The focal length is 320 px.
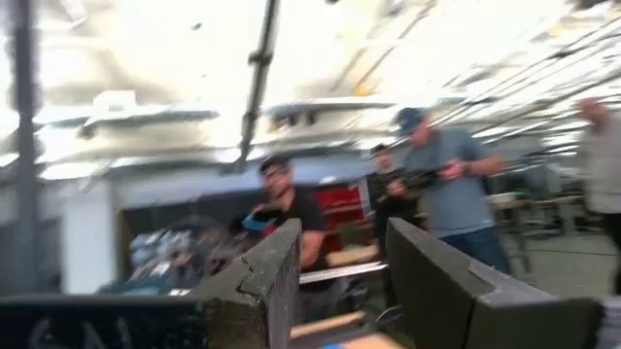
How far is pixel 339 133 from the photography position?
4939mm

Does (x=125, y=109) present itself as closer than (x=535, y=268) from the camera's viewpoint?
No

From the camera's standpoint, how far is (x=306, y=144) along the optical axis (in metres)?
4.796

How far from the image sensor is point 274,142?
476.7 cm

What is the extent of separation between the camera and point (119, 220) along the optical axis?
3.995 meters

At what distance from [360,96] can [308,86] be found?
0.681m

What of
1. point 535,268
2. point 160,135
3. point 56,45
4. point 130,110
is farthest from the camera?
point 160,135

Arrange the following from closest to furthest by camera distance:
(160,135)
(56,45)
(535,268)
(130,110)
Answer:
(56,45), (535,268), (130,110), (160,135)

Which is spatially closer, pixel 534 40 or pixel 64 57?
pixel 64 57

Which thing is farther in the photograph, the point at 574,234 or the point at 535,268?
the point at 574,234

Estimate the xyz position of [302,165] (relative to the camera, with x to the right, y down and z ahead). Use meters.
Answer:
(-0.115, -0.130, 4.703)

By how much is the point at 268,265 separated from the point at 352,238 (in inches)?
155.93

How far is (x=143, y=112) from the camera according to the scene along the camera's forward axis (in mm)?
3686

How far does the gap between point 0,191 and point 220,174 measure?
2.376 meters

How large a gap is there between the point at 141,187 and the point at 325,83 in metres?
2.862

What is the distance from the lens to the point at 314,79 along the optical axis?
3.766m

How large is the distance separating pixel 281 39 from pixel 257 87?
2.072 feet

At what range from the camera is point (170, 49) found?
3.093 meters

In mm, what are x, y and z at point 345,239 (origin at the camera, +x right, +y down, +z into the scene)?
(435, 810, 3922)

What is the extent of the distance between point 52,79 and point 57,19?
0.842m

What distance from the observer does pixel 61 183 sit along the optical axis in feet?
13.315

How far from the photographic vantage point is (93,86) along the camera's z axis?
133.64 inches

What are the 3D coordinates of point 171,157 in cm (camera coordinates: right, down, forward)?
(-199.7, -23.8, 452.6)
